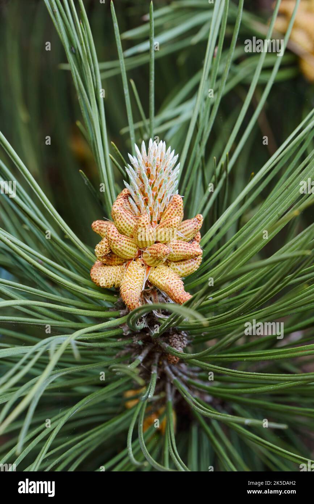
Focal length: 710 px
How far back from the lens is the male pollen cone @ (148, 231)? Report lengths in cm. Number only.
29.4

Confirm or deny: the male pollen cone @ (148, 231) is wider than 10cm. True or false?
false

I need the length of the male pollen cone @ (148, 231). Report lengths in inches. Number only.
2.8

